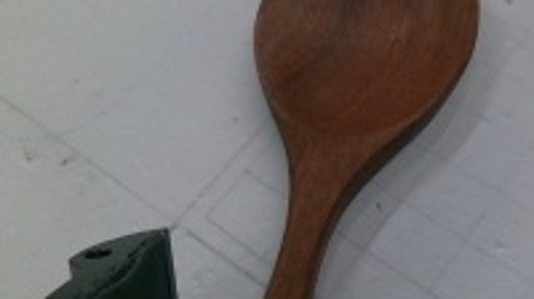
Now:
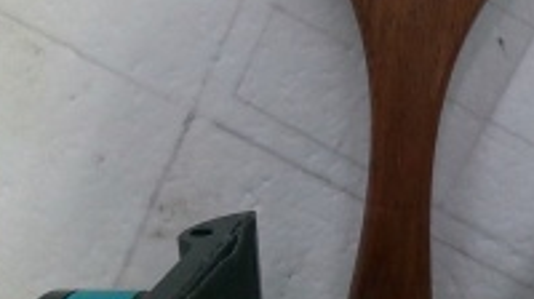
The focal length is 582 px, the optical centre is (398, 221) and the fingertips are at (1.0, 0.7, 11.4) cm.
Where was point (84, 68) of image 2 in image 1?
[116, 191]
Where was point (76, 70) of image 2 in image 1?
[111, 191]
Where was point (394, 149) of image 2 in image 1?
[293, 243]
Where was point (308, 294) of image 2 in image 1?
out of view
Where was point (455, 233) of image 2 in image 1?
out of view
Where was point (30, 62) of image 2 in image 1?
[84, 184]
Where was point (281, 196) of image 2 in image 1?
[217, 283]
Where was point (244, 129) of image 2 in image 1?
[205, 238]
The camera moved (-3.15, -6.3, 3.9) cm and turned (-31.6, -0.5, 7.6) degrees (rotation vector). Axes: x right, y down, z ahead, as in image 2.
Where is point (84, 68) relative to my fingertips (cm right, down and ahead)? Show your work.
Match in image 1: (116, 191)
Lens distortion: small
Corrected for the turn = (116, 191) rotated by (31.6, 0.5, -7.6) degrees = (44, -127)
Disparity in y = -127 - 68 = -195 px
Pixels from centre = -127 - 221 = -348 px
Depth = (focal length * move down - pixels from centre * move ahead) / disparity = (582 * (-6.3) - (-348) * 3.9) / (-195) = (-3666.6 - (-1357.2)) / (-195) = -2309.4 / (-195) = 11.8 cm
Right of the camera = (x - centre x) * depth / focal length = (84 - 398) * 11.8 / 582 = -6.4 cm
Down from the camera = (y - centre y) * depth / focal length = (68 - 221) * 11.8 / 582 = -3.1 cm
Offset = (right, down, depth) - fingertips = (-6.4, -3.1, 11.8) - (1.0, 0.7, 11.4) = (-7.4, -3.8, 0.4) cm
Between the fingers? no
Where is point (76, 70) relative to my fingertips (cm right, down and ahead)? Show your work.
Match in image 1: (111, 191)
Lens distortion: small
Corrected for the turn = (111, 191) rotated by (31.6, 0.5, -7.6) degrees = (39, -127)
Disparity in y = -127 - 70 = -197 px
Pixels from centre = -127 - 221 = -348 px
Depth = (focal length * move down - pixels from centre * move ahead) / disparity = (582 * (-6.3) - (-348) * 3.9) / (-197) = (-3666.6 - (-1357.2)) / (-197) = -2309.4 / (-197) = 11.7 cm
Right of the camera = (x - centre x) * depth / focal length = (76 - 398) * 11.7 / 582 = -6.5 cm
Down from the camera = (y - centre y) * depth / focal length = (70 - 221) * 11.7 / 582 = -3.0 cm
Offset = (right, down, depth) - fingertips = (-6.5, -3.0, 11.7) - (1.0, 0.7, 11.4) = (-7.5, -3.7, 0.3) cm
Between the fingers? no
